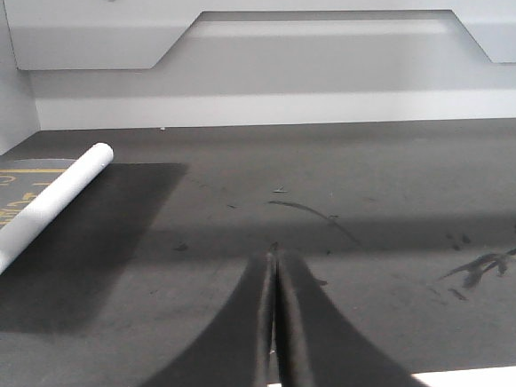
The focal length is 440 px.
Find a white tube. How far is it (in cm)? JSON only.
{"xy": [22, 230], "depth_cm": 47.1}
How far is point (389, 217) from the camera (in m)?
0.556
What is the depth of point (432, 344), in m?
0.348
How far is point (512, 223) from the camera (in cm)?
53.9
